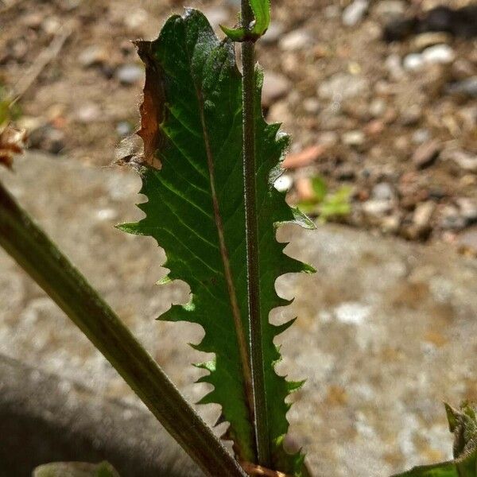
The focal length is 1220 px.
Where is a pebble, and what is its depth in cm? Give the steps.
Position in the image: (343, 87)
Opposite edges: (318, 90), (368, 83)
Apparent size = √((368 - 318)² + (90 - 83)²) = 50 px
Actual size ≈ 2.0 cm
Distance from the camera = focal length · actual size / apparent size = 1220 · 2.0 / 50 = 48.8 cm
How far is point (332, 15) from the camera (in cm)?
52.2
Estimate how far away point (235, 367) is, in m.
0.221
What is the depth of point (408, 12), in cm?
50.2
